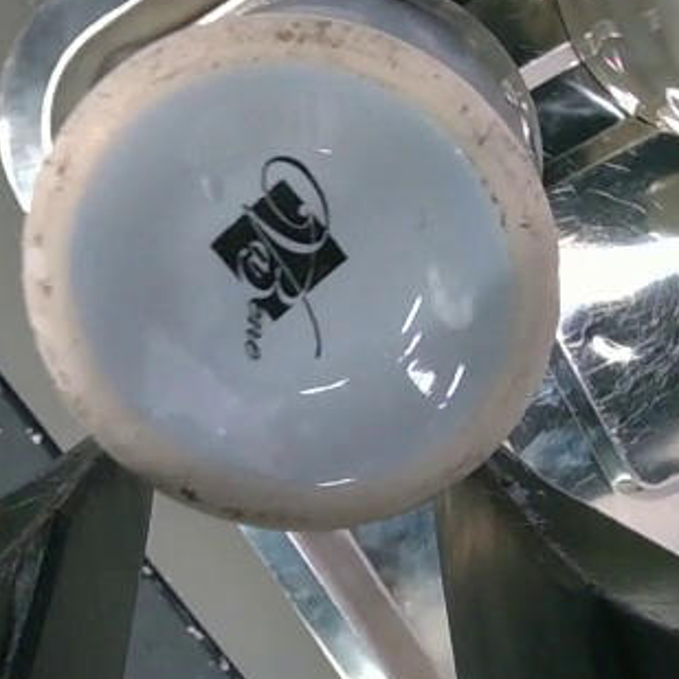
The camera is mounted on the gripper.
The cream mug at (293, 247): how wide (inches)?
2.5 in
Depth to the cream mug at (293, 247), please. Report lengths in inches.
4.3 in
